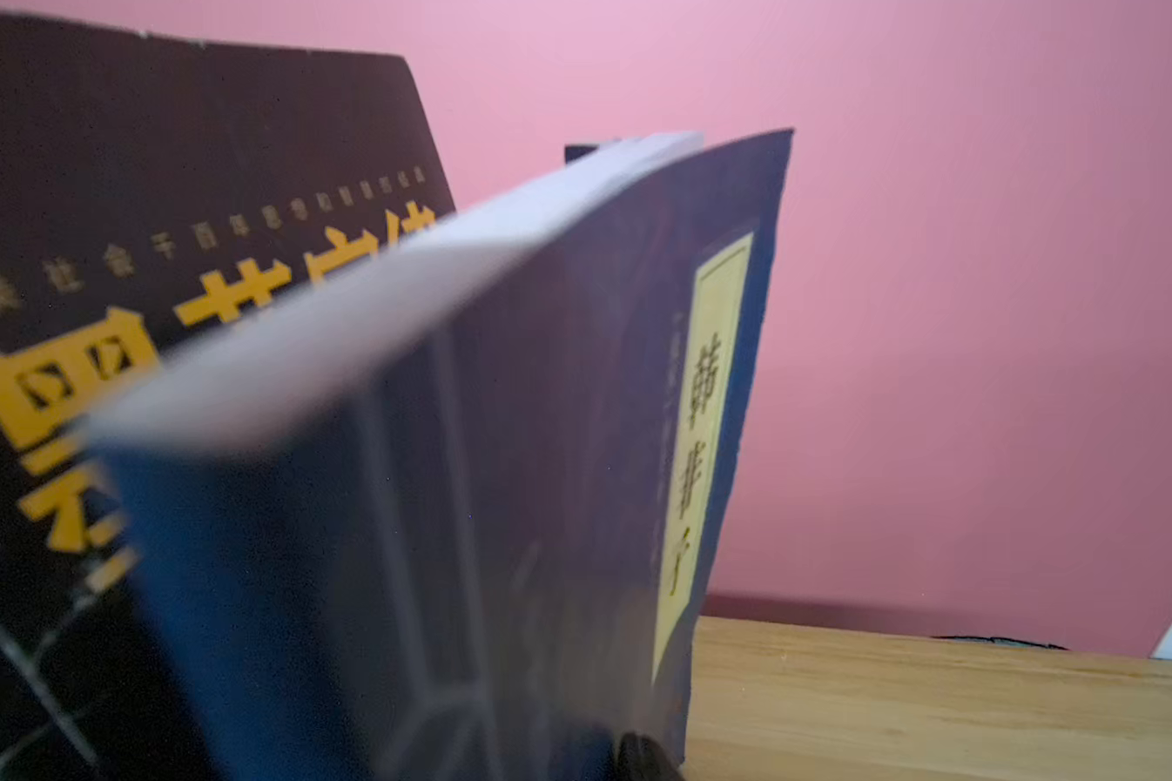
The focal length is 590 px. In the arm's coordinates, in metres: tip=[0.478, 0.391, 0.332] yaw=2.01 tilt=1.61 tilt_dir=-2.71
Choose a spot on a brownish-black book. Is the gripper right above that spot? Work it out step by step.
Brownish-black book: pixel (35, 254)
Going straight down, the gripper lands: below the image
Error right in the image: about -0.045 m
Error up in the image: about 0.006 m
Image right, in the arm's axes = (cos(yaw), sin(yaw)) = (cos(2.01), sin(2.01)) = (-0.425, 0.905)
Image up, in the arm's axes = (-sin(yaw), cos(yaw)) = (-0.905, -0.425)
Move = error right * image right + error up * image up = -0.045 * (-0.425, 0.905) + 0.006 * (-0.905, -0.425) = (0.014, -0.043) m
Target = tip + move = (0.478, 0.391) + (0.014, -0.043) = (0.492, 0.348) m
Length of the move = sqrt(0.014^2 + (-0.043)^2) = 0.045 m
Lined up (within 0.02 m)? 0.045 >= 0.02, so no
